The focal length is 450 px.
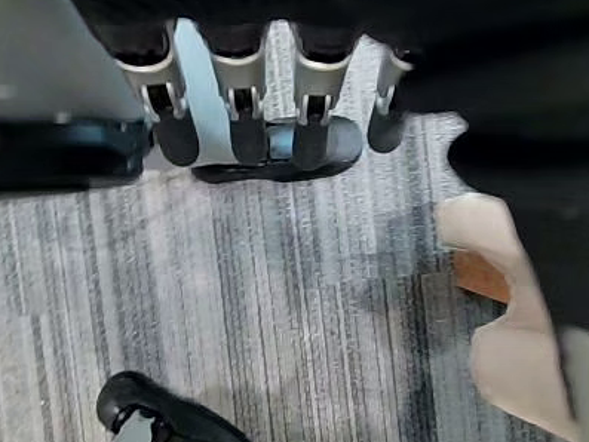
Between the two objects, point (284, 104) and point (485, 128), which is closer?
point (485, 128)

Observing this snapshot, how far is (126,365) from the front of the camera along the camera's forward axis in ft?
1.797

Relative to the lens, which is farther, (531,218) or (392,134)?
(392,134)

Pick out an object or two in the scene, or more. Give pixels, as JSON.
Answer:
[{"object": "sheet", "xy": [508, 334]}]

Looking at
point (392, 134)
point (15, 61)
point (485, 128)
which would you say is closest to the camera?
point (485, 128)

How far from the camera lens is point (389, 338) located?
55.1 cm

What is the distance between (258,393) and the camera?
55.2cm

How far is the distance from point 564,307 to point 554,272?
12mm

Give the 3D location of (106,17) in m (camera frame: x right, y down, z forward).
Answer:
(-0.035, -0.038, 0.082)

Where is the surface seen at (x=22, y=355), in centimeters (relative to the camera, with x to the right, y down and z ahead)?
(-34.2, 16.9, 54.4)

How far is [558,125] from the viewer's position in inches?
2.88

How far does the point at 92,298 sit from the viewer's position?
54.4 centimetres

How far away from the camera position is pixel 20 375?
545 millimetres

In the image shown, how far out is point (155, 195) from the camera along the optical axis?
540mm

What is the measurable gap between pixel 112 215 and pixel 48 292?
0.126 m

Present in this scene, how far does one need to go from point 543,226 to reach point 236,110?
0.103 m

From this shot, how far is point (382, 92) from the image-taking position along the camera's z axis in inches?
5.86

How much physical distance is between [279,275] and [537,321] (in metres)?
0.297
